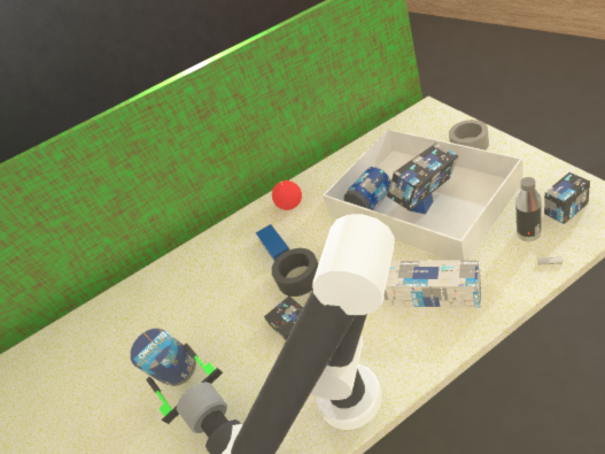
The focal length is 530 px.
Looking at this photo, would you say the block at pixel (x=272, y=241) is nearer to the camera than the box at pixel (x=434, y=284)? no
depth of the jar at pixel (x=162, y=358)
A rough figure will do. Answer in a sentence. The depth is 103 cm.
Tell me the depth offset from point (x=415, y=264) to point (x=467, y=204). A rough figure will do. Answer in a sentence. It's 18 cm deeper.
How far from the camera would you say point (x=108, y=191) is? A rough figure will do. Answer in a sentence. It's roughly 140 cm from the lens.
Depth of point (x=347, y=300) from the viewer? A rough figure will do. Answer in a sentence. The depth is 69 cm.
